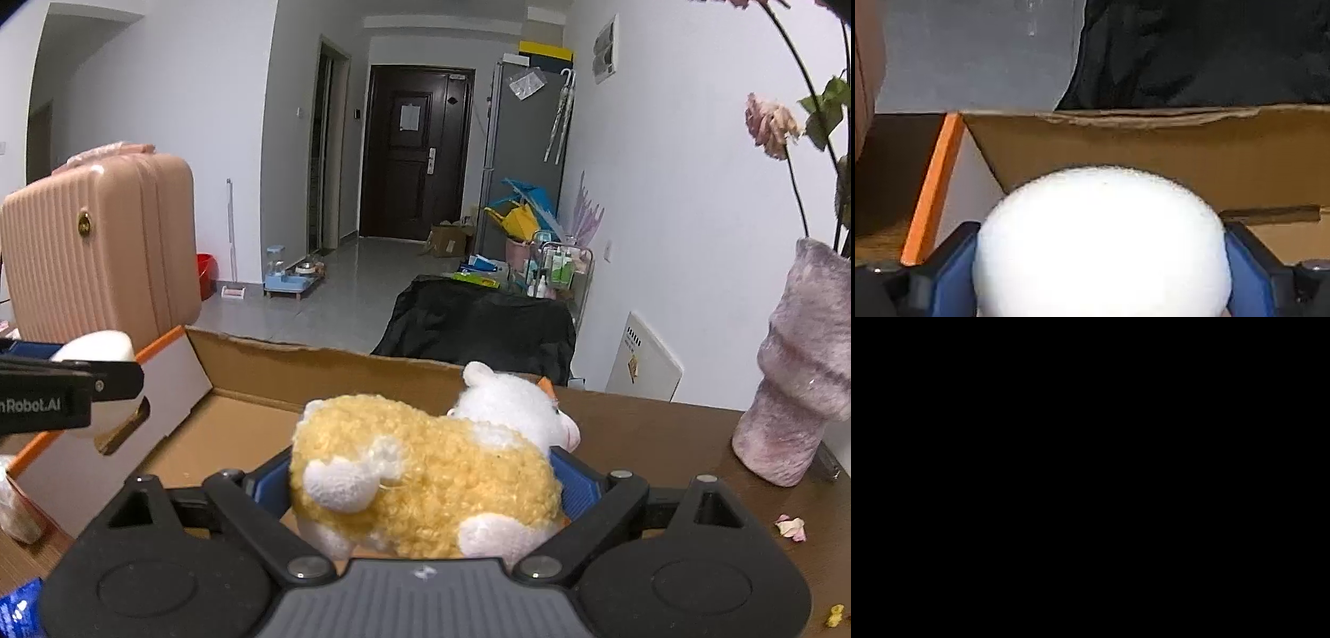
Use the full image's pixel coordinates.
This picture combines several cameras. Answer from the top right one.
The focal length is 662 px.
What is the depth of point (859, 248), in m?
0.321
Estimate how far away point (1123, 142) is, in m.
0.321
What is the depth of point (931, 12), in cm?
261.0
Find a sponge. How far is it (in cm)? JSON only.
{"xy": [1104, 284], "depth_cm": 11.7}
